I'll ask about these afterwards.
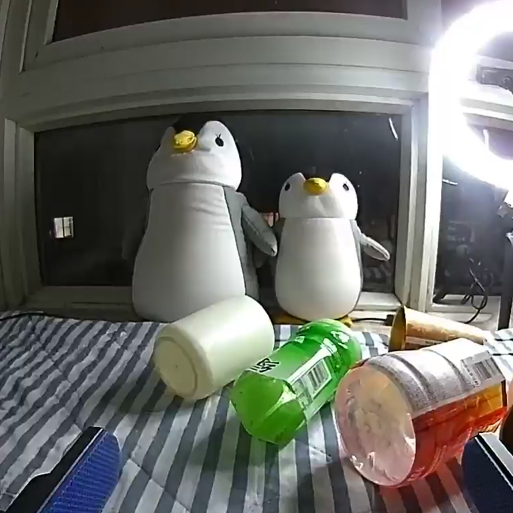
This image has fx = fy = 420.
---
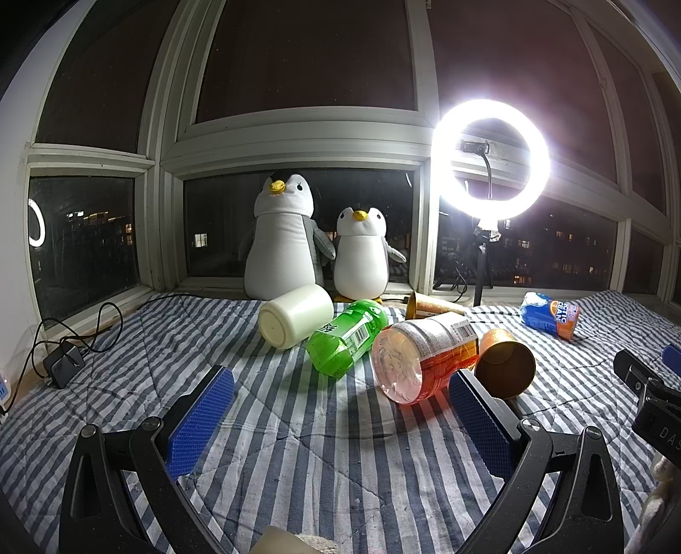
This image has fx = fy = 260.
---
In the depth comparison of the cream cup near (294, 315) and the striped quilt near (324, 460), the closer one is the striped quilt.
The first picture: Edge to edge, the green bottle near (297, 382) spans 2 inches.
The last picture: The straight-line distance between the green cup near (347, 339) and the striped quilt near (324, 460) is 5 inches.
